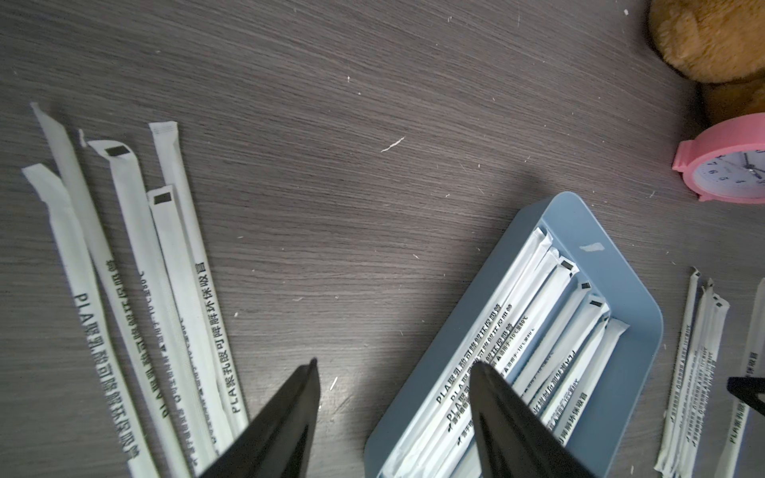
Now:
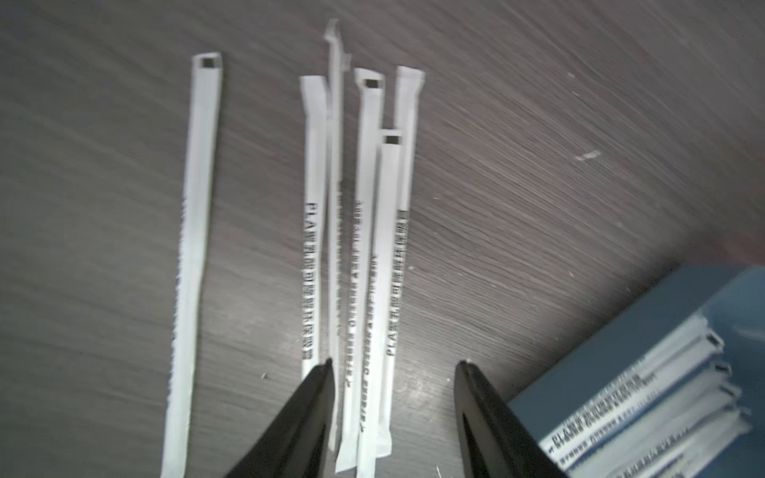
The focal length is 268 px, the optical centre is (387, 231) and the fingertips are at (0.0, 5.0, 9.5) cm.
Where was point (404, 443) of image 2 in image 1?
out of view
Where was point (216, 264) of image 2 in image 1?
out of view
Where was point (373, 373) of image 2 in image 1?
[221, 439]
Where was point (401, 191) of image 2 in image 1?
[191, 245]
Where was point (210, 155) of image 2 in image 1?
out of view
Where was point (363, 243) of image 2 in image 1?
[162, 312]
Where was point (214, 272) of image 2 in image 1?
out of view
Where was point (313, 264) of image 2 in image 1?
[106, 356]
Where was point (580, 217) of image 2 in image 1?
[406, 202]
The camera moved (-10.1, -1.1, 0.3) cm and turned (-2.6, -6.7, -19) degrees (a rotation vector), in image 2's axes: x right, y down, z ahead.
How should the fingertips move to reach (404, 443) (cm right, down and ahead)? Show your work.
Match in image 1: out of view, so can't triangulate
Depth ≈ 18.7 cm
Right of the camera ≈ 1.2 cm
Down from the camera ≈ 13.9 cm
Offset = (right, down, depth) - fingertips = (1.2, 13.9, 18.7) - (0.0, 5.0, 9.5) = (1.2, 8.9, 9.2) cm
Between the fingers? no
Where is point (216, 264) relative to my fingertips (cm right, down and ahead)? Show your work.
Match in image 1: out of view, so can't triangulate
Depth ≈ 15.1 cm
Right of the camera ≈ -9.7 cm
Down from the camera ≈ 1.7 cm
Offset = (right, down, depth) - fingertips = (-9.7, 1.7, 15.1) - (0.0, 5.0, 9.5) = (-9.7, -3.3, 5.6) cm
Between the fingers? no
